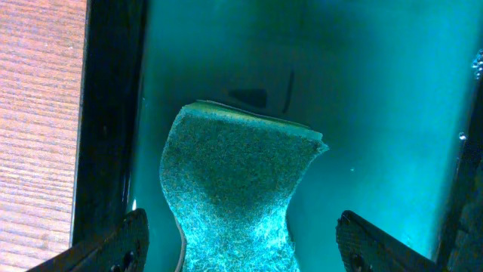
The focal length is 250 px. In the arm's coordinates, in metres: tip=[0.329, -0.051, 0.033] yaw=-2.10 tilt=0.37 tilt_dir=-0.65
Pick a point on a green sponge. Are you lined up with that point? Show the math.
Green sponge: at (235, 188)
Spot straight below the gripper: (239, 210)
Gap right in the picture ≈ -0.002 m
Gap up in the picture ≈ 0.009 m
Picture right, in the arm's axes = (cos(yaw), sin(yaw)) = (cos(-2.10), sin(-2.10)) = (-0.505, -0.863)
Picture up, in the arm's axes = (-sin(yaw), cos(yaw)) = (0.863, -0.505)
Move = gap right · picture right + gap up · picture up = -0.002 · (-0.505, -0.863) + 0.009 · (0.863, -0.505) = (0.009, -0.003) m
Target = tip + move = (0.329, -0.051) + (0.009, -0.003) = (0.338, -0.054) m
Length of the move = √(0.009² + (-0.003)²) = 0.009 m
Lined up (within 0.02 m)? 0.009 < 0.02, so yes
